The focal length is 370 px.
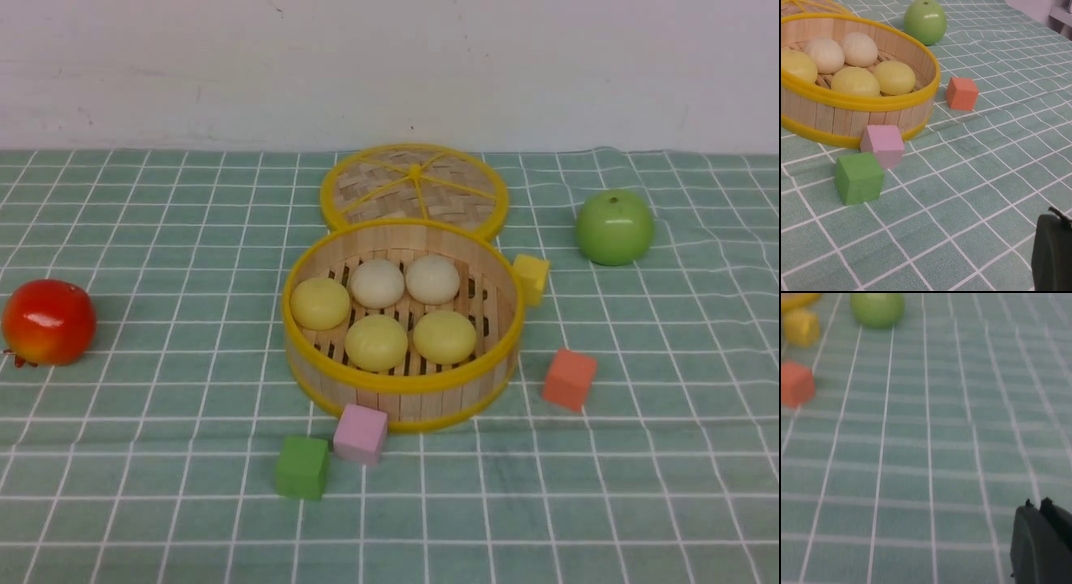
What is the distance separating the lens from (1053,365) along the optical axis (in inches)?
19.37

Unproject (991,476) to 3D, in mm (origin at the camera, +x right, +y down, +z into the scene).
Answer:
(59, 35, 339)

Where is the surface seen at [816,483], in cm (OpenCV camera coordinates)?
(-10.2, 4.2, 33.1)

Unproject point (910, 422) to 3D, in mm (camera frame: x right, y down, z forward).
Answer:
(-17, -18, 401)

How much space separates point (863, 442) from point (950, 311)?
347mm

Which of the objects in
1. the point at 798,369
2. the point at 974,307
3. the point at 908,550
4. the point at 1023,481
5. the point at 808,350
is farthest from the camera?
the point at 974,307

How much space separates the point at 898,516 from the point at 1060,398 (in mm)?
244

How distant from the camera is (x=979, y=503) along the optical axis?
1.033 ft

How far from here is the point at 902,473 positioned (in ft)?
1.12

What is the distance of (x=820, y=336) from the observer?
54.3 cm

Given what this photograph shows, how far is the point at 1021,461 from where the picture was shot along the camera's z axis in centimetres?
35.5

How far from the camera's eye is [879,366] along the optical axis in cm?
49.1

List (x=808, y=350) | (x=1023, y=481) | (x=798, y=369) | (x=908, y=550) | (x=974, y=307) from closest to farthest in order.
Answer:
(x=908, y=550)
(x=1023, y=481)
(x=798, y=369)
(x=808, y=350)
(x=974, y=307)

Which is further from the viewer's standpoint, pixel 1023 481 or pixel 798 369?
pixel 798 369

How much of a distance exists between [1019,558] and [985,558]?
0.594 feet

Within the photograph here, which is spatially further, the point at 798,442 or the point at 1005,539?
the point at 798,442

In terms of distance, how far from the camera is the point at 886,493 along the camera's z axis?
1.055 ft

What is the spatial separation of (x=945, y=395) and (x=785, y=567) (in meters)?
0.26

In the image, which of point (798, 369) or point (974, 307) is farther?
point (974, 307)

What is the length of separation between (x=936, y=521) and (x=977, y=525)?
1.32 inches

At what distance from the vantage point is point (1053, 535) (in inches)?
3.70

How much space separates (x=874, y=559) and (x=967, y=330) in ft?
1.33

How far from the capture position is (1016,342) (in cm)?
53.8
